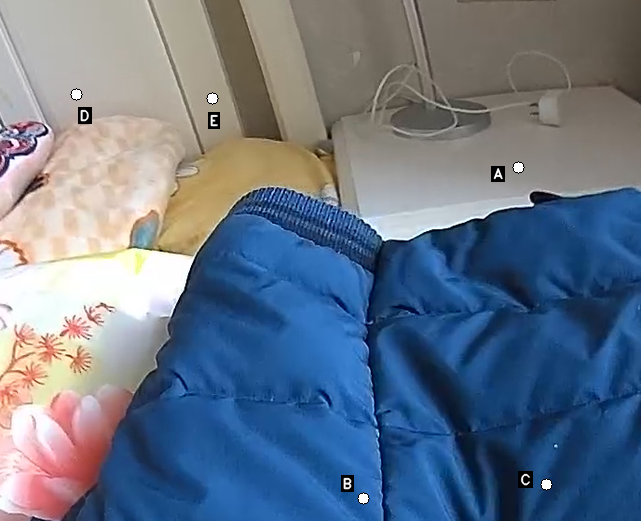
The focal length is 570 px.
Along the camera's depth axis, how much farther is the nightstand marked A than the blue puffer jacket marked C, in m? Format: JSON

{"value_m": 0.556}

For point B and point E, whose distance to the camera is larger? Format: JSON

{"value": "point E"}

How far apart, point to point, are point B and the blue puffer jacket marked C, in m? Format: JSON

{"value_m": 0.044}

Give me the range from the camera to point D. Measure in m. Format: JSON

{"value_m": 0.867}

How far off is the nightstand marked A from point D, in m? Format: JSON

{"value_m": 0.676}

